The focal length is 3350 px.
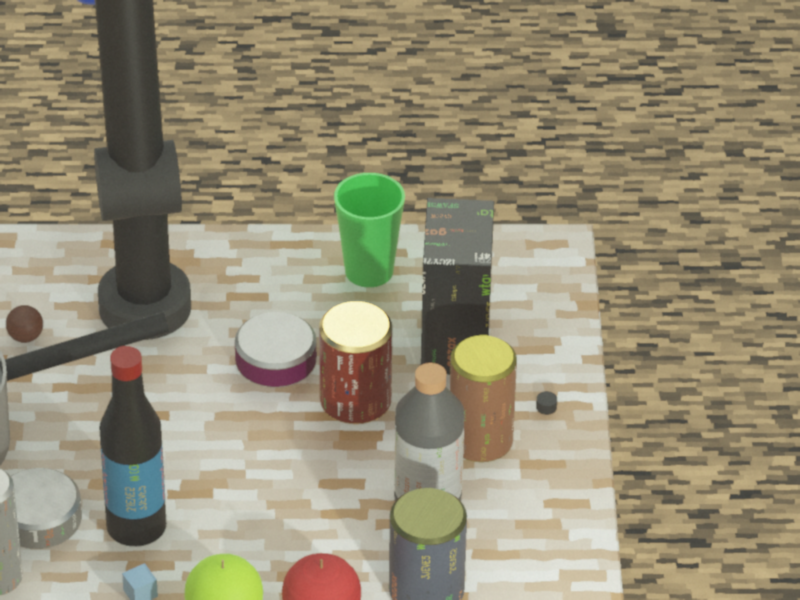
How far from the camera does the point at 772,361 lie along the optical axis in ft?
15.609

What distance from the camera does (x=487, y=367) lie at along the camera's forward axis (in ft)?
10.876

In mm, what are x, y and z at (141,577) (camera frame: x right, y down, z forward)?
(-250, 268, 3237)

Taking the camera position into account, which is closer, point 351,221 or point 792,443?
point 351,221

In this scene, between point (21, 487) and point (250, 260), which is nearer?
point (21, 487)

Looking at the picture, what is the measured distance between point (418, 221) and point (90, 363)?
1532 millimetres

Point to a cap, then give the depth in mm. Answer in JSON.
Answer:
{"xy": [546, 402], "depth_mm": 3435}

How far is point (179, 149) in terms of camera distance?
508.3cm

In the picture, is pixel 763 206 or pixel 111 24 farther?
pixel 763 206

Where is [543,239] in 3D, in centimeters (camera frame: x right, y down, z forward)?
(15.6, -6.6, 363.7)

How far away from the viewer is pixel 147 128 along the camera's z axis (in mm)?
3366

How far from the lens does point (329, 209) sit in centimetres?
498.6

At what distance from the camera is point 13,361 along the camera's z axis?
3351 millimetres

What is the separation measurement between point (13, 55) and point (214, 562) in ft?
7.183

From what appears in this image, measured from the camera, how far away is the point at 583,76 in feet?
17.130

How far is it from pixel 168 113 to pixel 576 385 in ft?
5.896

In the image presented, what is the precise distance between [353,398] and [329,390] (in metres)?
0.027

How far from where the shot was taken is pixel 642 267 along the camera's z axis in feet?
16.075
